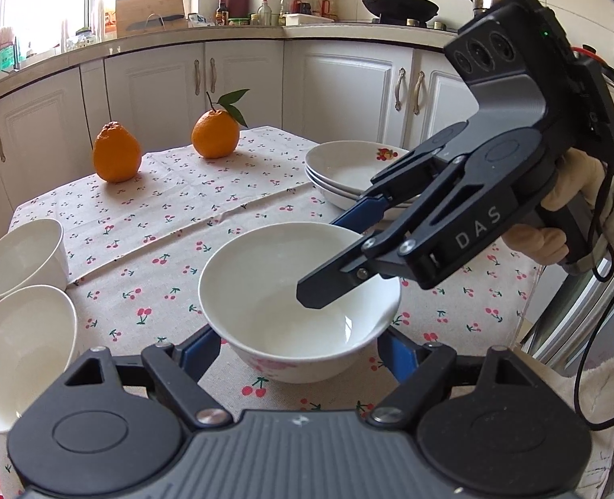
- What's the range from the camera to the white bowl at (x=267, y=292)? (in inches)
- About 7.4 inches from the camera.
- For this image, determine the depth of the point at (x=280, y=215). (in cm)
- I'd say 33.0 centimeters.
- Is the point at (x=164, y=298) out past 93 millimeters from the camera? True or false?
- True
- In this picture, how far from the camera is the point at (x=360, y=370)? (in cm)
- Estimated at 18.1 centimeters.
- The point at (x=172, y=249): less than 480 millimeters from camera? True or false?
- True
